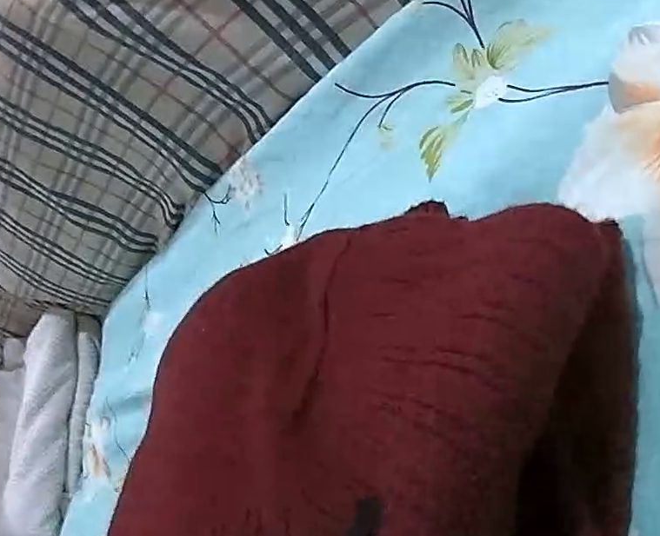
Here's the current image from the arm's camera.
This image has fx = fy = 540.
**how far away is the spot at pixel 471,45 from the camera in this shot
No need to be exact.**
Depth: 24 centimeters.

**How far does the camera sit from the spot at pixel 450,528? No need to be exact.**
Estimated at 8 centimeters.

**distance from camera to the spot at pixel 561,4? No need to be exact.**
Roughly 20 centimeters from the viewpoint.

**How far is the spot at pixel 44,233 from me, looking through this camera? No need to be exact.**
52 centimeters or so.

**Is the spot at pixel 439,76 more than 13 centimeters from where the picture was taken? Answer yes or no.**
Yes.

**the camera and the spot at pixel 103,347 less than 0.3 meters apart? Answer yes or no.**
No.

